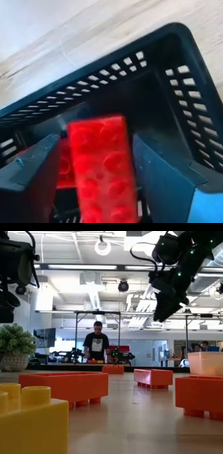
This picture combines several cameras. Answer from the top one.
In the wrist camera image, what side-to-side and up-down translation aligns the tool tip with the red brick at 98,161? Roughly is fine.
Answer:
Adjust 0 millimetres left and 11 millimetres down.
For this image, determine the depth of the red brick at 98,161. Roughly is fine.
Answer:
About 114 millimetres.
